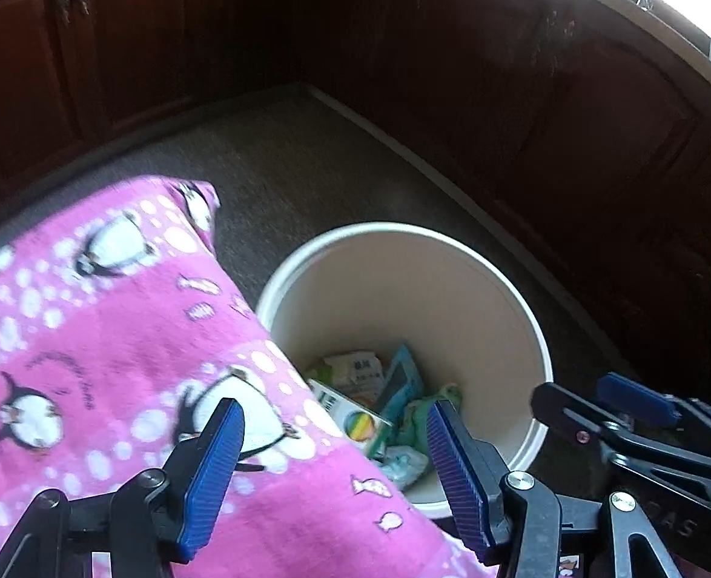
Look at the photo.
quick q: the pink blanket at (56, 359) under 3 inches from the cam? Yes or no? no
How far apart, point to point, are the pink blanket at (56, 359) and the bin at (534, 341) in inches? 14.9 inches
I need to know which is nearer the camera, point (497, 509) or the bin at (534, 341). point (497, 509)
